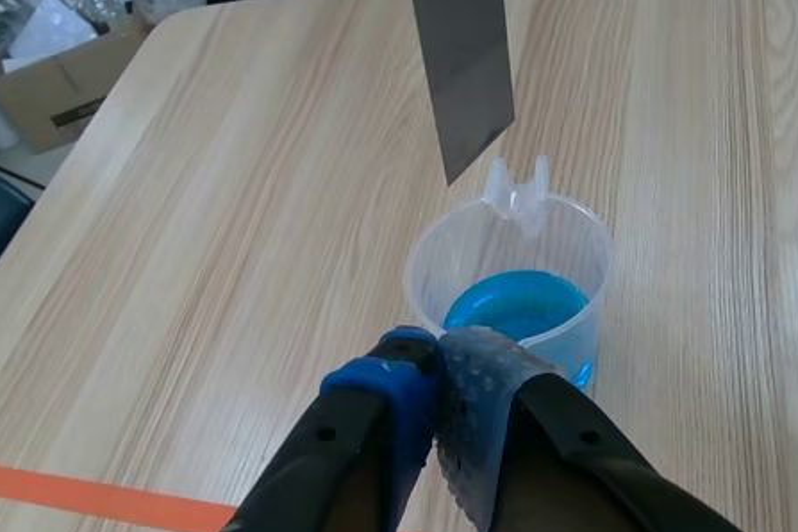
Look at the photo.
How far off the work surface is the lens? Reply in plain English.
The camera is at 327 millimetres.

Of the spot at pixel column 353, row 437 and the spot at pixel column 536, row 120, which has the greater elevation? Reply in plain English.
It's the spot at pixel column 353, row 437.

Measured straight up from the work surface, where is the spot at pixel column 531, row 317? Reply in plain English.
Its height is 27 millimetres.

